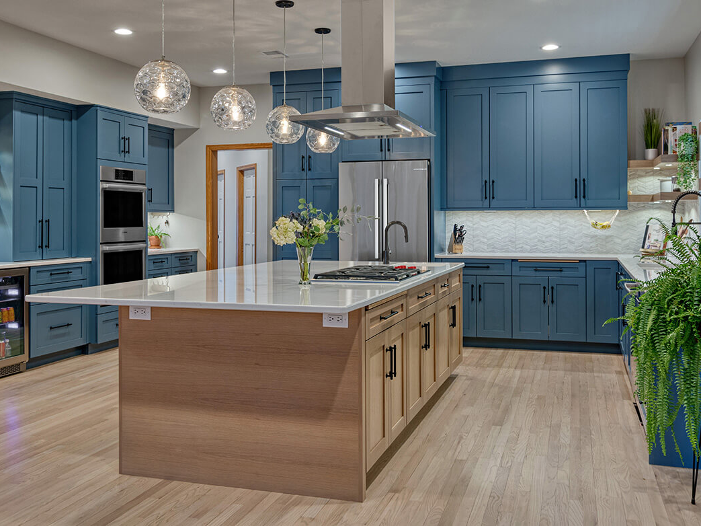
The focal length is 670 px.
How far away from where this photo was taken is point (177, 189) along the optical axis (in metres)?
7.98

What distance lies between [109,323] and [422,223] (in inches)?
124

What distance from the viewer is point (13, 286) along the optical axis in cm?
544

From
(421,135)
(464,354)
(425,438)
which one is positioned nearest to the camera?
(425,438)

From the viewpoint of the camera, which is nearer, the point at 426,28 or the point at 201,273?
the point at 201,273

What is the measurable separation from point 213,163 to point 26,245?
8.78 ft

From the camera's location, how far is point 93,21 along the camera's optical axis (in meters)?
5.21

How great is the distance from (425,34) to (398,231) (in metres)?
1.85

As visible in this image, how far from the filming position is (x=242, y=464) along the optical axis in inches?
121

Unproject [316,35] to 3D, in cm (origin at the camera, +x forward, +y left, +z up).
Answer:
(560, 29, 190)

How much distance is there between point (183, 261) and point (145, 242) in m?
0.83

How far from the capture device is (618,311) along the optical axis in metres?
6.14

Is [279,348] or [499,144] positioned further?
[499,144]

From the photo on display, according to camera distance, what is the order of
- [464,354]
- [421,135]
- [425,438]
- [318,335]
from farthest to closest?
[464,354], [421,135], [425,438], [318,335]

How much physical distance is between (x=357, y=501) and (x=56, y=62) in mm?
4728

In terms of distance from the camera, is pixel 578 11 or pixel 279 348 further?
pixel 578 11

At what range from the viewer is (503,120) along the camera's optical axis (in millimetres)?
6691

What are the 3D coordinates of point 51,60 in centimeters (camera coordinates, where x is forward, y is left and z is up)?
(572, 255, 173)

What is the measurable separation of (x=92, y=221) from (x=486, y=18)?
3877 millimetres

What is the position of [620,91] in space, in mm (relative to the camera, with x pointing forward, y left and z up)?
(6320, -2542, 1615)

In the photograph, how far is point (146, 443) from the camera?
10.5 feet

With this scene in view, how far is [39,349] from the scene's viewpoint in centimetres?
565

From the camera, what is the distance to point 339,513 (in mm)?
2785
